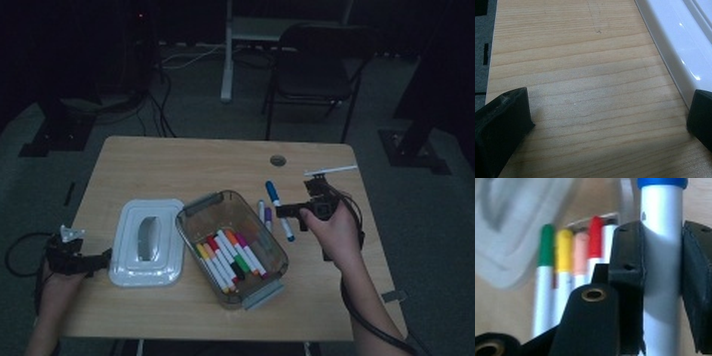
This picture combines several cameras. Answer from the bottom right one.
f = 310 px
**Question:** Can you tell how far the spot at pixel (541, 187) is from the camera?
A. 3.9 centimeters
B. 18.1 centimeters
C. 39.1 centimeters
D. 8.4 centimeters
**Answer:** C

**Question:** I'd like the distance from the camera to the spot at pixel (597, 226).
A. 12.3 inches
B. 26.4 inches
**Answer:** A

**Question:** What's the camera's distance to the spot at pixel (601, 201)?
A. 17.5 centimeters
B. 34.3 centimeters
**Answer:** B

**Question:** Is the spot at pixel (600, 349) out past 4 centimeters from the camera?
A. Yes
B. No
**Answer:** A

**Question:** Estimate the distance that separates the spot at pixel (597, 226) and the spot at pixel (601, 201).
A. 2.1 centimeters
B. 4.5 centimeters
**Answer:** B

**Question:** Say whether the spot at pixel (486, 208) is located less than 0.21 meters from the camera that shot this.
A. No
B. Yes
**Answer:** A

